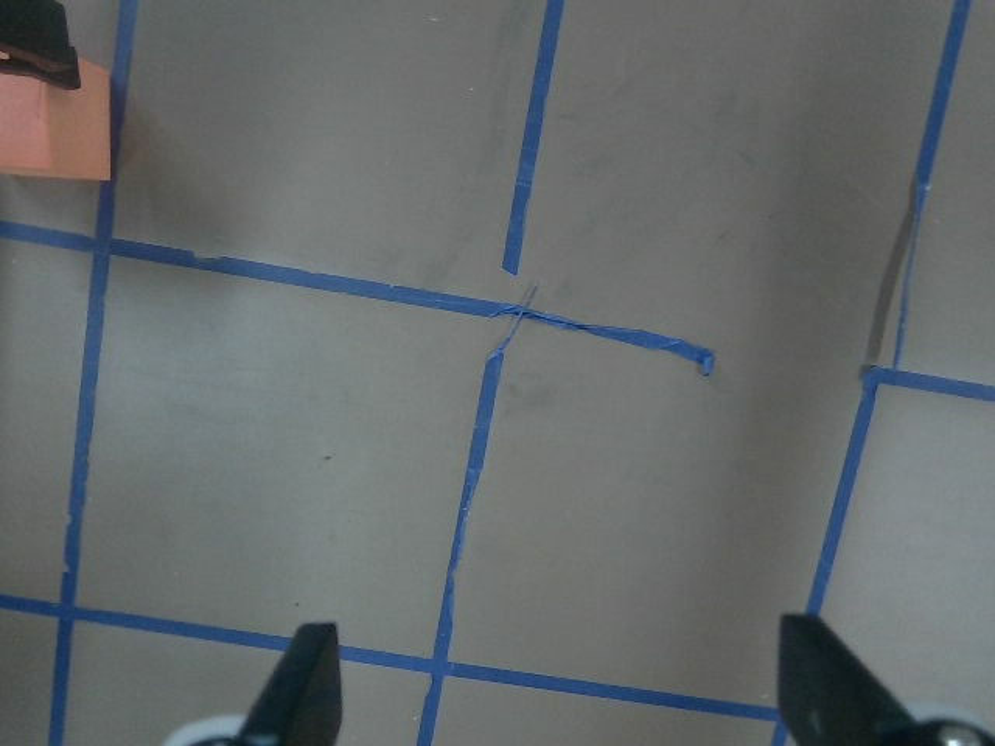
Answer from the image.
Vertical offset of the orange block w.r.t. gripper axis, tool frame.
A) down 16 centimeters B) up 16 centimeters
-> B
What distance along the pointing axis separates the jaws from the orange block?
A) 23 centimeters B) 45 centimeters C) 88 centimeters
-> A
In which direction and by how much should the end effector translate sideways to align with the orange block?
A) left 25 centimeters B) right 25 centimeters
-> A
